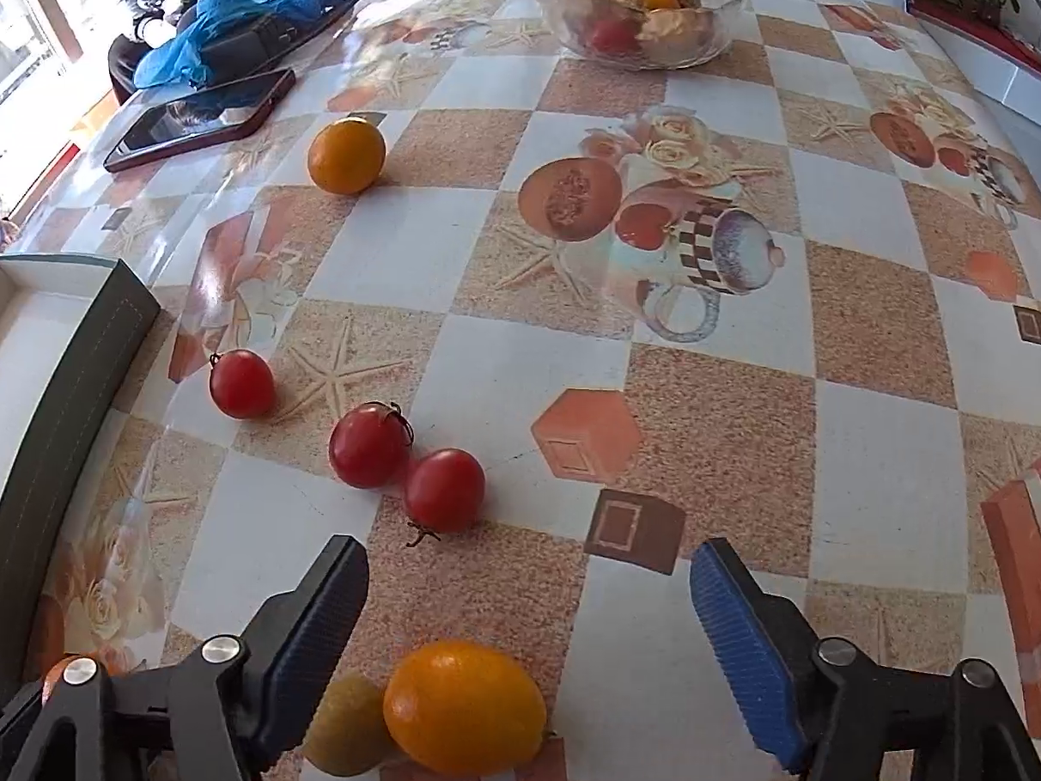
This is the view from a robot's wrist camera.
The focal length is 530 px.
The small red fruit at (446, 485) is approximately 0.021 meters in width.
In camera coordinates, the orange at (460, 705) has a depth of 0.099 meters.
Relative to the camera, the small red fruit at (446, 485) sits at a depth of 0.132 meters.
